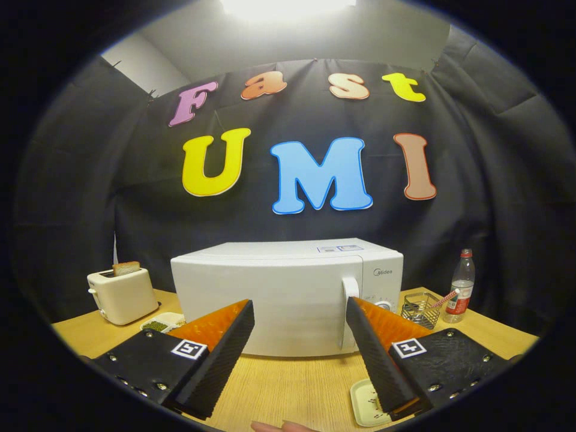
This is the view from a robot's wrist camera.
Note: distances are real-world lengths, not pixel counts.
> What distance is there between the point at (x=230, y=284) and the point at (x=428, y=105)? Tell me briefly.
About 110.0 centimeters apart.
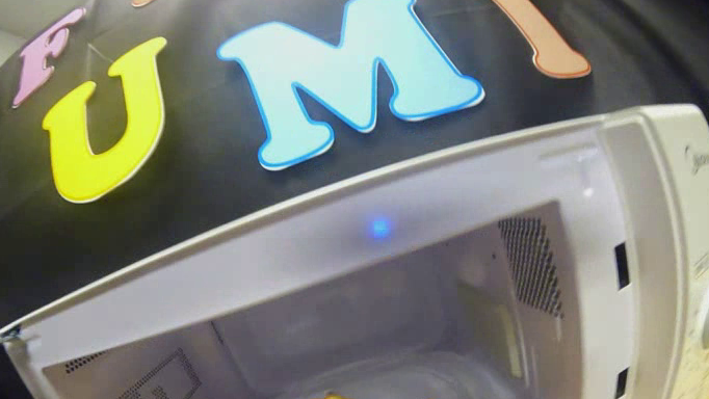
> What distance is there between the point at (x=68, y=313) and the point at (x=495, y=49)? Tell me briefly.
About 61.5 centimeters apart.
